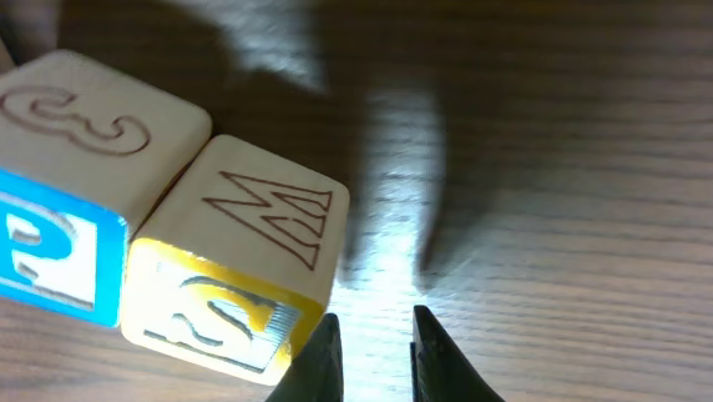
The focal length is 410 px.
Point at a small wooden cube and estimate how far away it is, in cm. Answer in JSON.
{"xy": [237, 245], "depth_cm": 7.0}
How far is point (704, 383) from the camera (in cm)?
11.4
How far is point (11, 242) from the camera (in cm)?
6.7
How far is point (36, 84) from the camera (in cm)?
6.8
